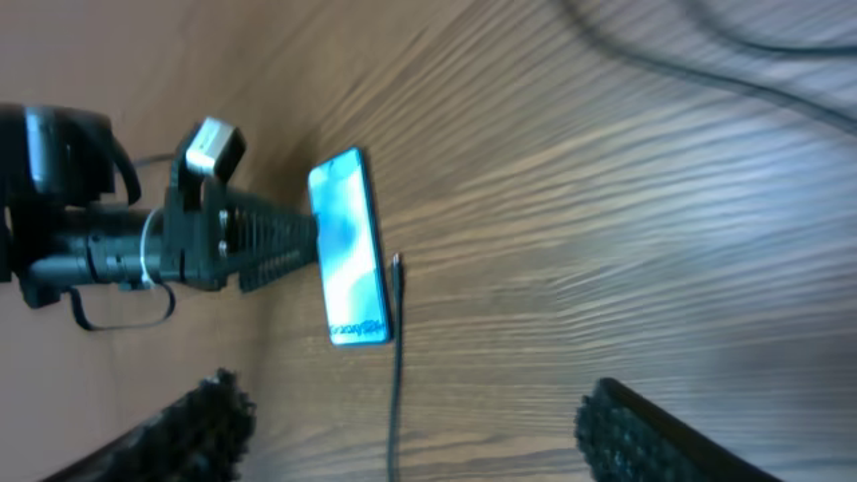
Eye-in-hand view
Quick question, how long is the phone? Use a full sentence.

Measured along its longest side, the phone is about 157 mm.

At what distance from the camera does the phone appear? Use a full sentence.

In camera coordinates, the phone has a depth of 362 mm.

